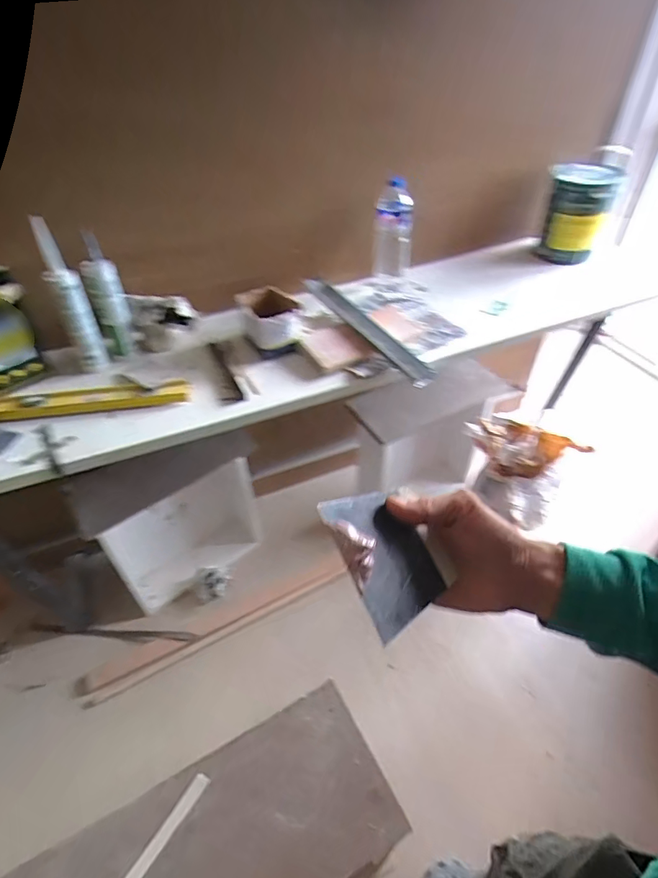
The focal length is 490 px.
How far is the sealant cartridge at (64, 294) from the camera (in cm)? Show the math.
Edge pixels: (34, 215), (101, 370)
Physical size ≈ 33.1 cm
Size in the image = √((101 − 34)² + (370 − 215)²) = 169 px
Depth = focal length × physical size / size in the image = 490 × 33.1 / 169 = 96.0 cm
